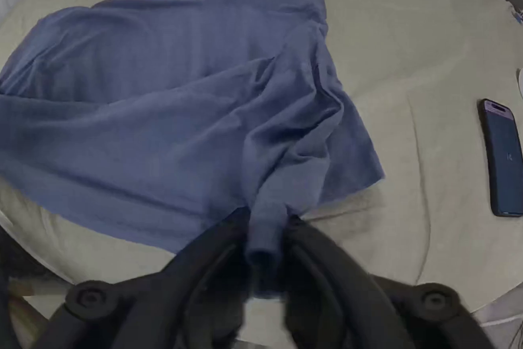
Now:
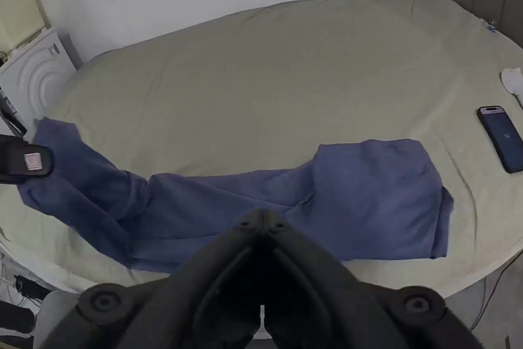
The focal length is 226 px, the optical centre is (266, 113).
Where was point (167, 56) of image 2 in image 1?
out of view
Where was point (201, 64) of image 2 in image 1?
out of view
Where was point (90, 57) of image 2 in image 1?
out of view
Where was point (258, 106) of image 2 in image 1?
[172, 10]
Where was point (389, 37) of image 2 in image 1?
out of view
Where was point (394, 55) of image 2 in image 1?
out of view
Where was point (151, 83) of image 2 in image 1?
out of view
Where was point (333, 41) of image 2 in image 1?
out of view
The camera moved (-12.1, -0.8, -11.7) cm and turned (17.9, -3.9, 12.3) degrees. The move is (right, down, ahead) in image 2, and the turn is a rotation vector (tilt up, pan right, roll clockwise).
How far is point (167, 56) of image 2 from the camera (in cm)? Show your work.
Match in image 1: out of view, so can't triangulate
Estimated depth ≈ 79.1 cm
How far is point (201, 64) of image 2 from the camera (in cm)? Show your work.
Match in image 1: out of view, so can't triangulate
Estimated depth ≈ 65.4 cm
